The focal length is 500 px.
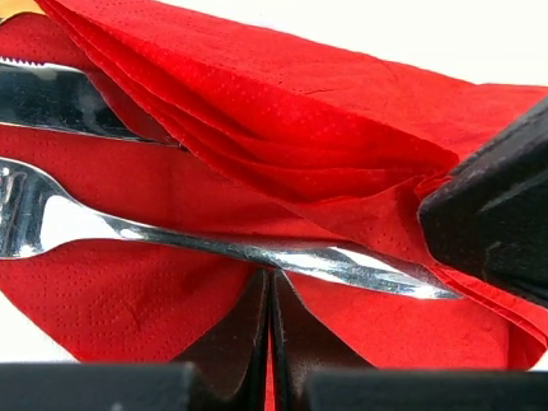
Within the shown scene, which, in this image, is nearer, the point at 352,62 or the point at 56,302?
the point at 56,302

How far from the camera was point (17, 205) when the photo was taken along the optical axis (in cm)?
13.2

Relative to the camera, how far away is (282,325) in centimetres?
10.2

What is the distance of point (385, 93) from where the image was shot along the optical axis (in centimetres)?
15.5

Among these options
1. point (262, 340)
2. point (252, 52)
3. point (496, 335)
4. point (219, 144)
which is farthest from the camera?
point (496, 335)

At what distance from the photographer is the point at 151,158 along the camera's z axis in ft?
0.456

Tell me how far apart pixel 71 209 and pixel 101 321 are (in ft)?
0.104

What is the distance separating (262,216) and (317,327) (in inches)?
1.88

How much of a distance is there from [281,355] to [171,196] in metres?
0.068

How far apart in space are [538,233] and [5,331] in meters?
0.130

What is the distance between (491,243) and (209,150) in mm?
73

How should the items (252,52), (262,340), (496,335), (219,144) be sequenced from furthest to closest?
(496,335) > (252,52) > (219,144) > (262,340)

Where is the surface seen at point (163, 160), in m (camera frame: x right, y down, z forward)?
(-0.031, -0.012, 0.140)

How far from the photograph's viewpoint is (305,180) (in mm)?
117

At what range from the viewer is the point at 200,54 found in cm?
13.4

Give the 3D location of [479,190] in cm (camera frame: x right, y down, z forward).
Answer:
(2.7, -0.2, 6.4)

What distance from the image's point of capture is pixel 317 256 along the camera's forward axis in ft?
0.473

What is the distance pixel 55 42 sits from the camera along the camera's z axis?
13.4 centimetres

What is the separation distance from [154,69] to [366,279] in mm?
83

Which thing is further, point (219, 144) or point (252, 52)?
point (252, 52)

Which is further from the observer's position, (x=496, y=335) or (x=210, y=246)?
(x=496, y=335)

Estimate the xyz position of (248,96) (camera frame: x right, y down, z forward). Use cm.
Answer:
(-0.6, -2.6, 12.2)

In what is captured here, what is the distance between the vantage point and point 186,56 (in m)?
0.127
